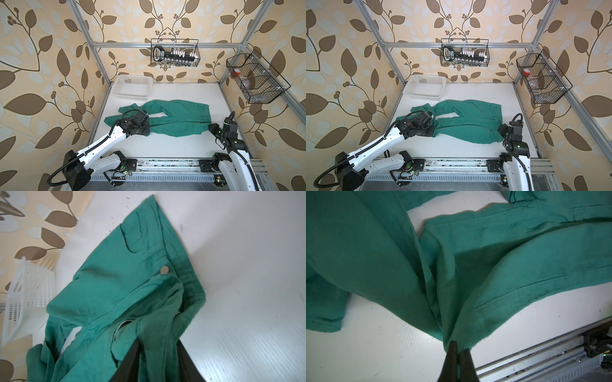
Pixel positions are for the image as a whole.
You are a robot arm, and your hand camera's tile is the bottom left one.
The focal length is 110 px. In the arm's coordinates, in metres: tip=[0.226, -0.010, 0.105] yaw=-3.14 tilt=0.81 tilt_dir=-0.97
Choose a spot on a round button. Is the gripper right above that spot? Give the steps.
Round button: pixel (164, 269)
Where the gripper would land: (154, 345)
Gap right in the image ≈ -0.026 m (measured parallel to the ground, though from here the point appears right of the landing spot)
Gap up in the image ≈ 0.091 m
Image right, in the arm's axes = (cos(yaw), sin(yaw)) = (cos(-3.14), sin(-3.14)) = (-1.000, -0.002)
Image up, in the arm's axes = (-sin(yaw), cos(yaw)) = (0.002, -1.000)
Move = gap right · image right + gap up · image up = -0.026 · (-1.000, -0.002) + 0.091 · (0.002, -1.000) = (0.026, -0.091) m
New position = tip + move = (0.226, -0.010) + (0.026, -0.091) = (0.252, -0.101) m
Length of the move = √(0.026² + (-0.091)²) = 0.095 m
Lined up (within 0.02 m)? 0.095 ≥ 0.02, so no
